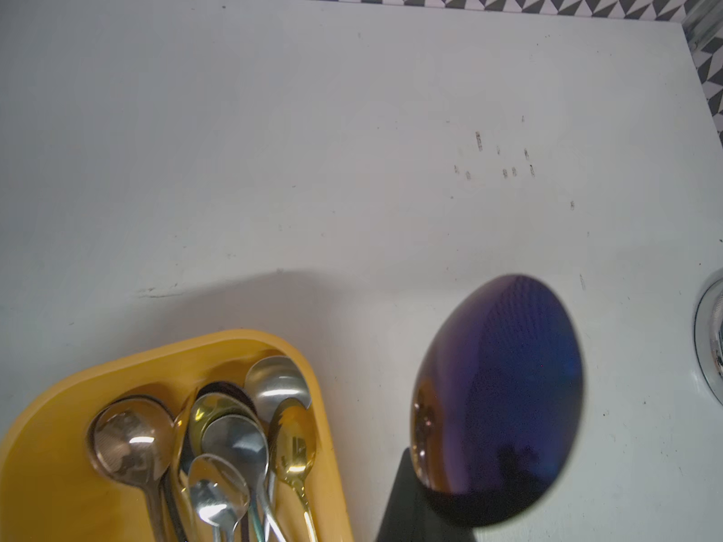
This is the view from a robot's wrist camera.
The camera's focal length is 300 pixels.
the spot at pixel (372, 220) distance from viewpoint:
0.29 metres
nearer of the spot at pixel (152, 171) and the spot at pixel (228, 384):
the spot at pixel (228, 384)
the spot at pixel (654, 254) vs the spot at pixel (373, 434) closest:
the spot at pixel (373, 434)
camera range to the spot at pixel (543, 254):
0.29 metres
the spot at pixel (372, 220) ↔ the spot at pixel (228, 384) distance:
0.17 metres
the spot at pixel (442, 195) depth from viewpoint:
0.30 metres
